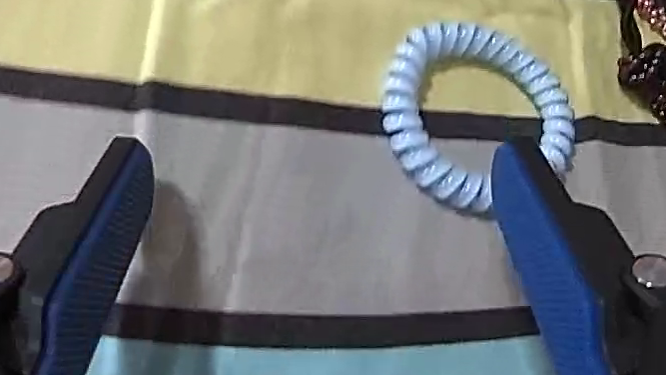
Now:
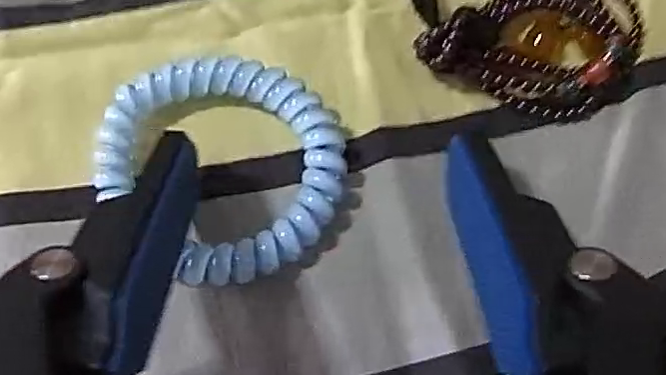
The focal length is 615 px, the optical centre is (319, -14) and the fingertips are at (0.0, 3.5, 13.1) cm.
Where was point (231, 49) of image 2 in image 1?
[494, 26]
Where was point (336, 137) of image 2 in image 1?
[568, 113]
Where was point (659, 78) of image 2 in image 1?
out of view
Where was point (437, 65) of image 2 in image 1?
[633, 81]
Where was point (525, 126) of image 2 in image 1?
out of view
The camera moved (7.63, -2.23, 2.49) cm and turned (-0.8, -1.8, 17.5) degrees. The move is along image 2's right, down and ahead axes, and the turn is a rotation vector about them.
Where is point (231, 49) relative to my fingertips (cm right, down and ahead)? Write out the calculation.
Same point in image 1: (494, 26)
Lens distortion: small
With the camera's turn undone = (494, 26) rotated by (0.8, 1.8, -17.5) degrees = (517, -40)
Shift in x = 517 - 231 = 286 px
Pixels from centre = 517 - 319 = 198 px
Depth = (focal length × move right - pixels from centre × move ahead) / shift = (615 × 7.63 - 198 × 2.49) / 286 = (4692.45 - 493.02) / 286 = 4199.43 / 286 = 14.7 cm
Right of the camera = (x - centre x) × depth / focal length = (231 - 319) × 14.7 / 615 = -2.1 cm
Down from the camera = (y - centre y) × depth / focal length = (49 - (-14)) × 14.7 / 615 = 1.5 cm
From the fingertips = (right, down, depth) - fingertips = (-2.1, 1.5, 14.7) - (0.0, 3.5, 13.1) = (-2.1, -2.0, 1.6) cm
If I closed now, would that point be between the fingertips? no
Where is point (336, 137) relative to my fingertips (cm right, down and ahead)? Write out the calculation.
Same point in image 1: (568, 113)
Lens distortion: too large to triangulate
Depth ≈ 12.8 cm
Right of the camera = (x - centre x) × depth / focal length = (336 - 319) × 12.8 / 615 = 0.4 cm
Down from the camera = (y - centre y) × depth / focal length = (137 - (-14)) × 12.8 / 615 = 3.1 cm
From the fingertips = (right, down, depth) - fingertips = (0.4, 3.1, 12.8) - (0.0, 3.5, 13.1) = (0.4, -0.4, -0.3) cm
If I closed now, would that point be between the fingertips? yes
